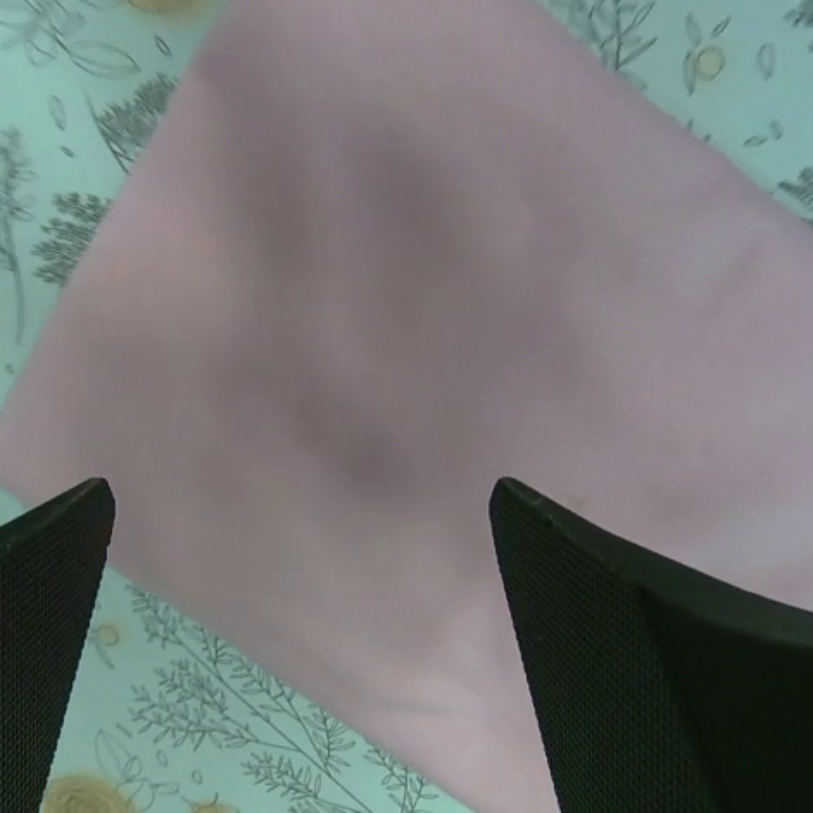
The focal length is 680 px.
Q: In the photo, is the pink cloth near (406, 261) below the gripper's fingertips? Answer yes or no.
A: No.
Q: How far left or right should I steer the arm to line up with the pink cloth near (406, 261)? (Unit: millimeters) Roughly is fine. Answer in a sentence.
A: To line the gripper up with the pink cloth near (406, 261), it needs to move 31 mm right.
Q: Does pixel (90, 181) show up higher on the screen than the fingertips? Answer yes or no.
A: Yes.
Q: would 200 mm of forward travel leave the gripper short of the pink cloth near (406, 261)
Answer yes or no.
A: no
